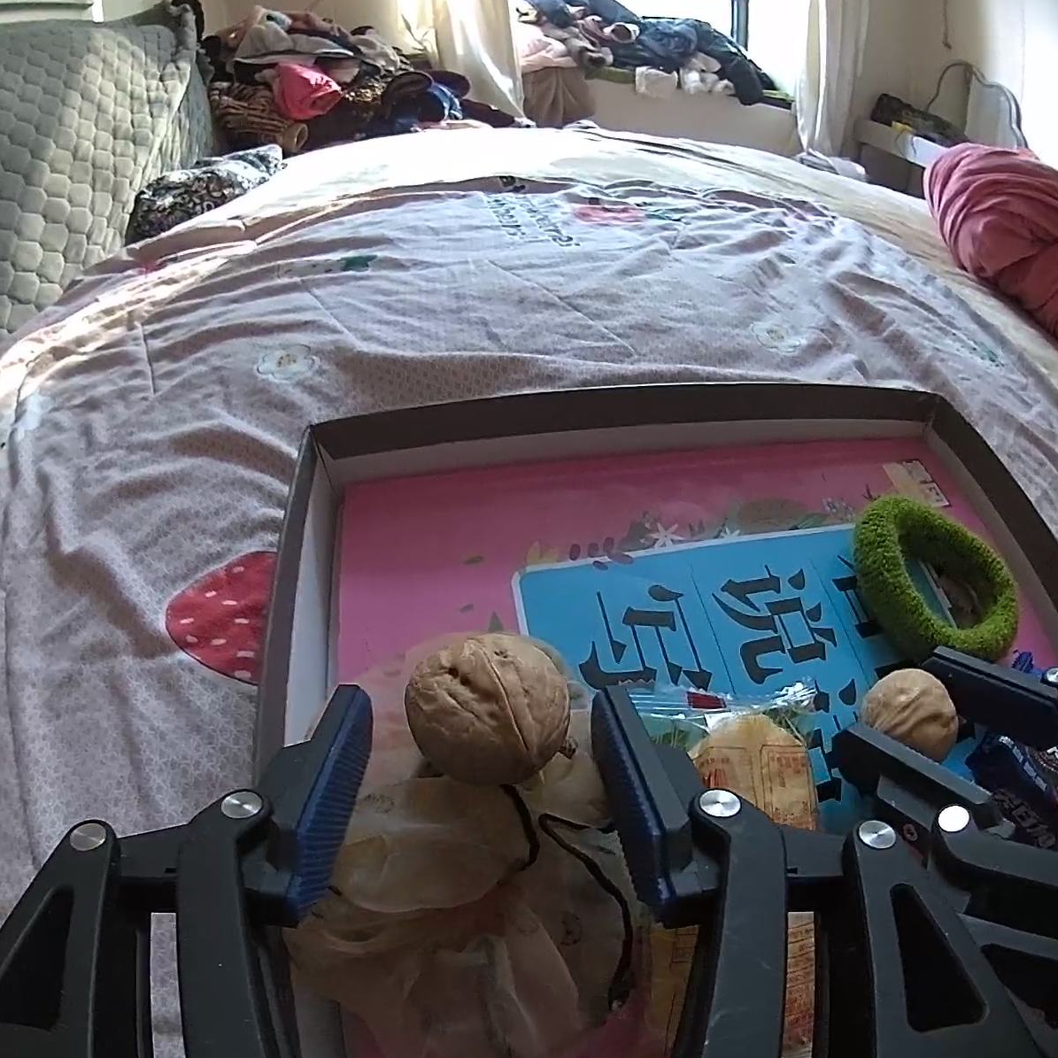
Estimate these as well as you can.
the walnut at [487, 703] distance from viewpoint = 10.1 centimetres
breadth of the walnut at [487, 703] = 3.2 centimetres
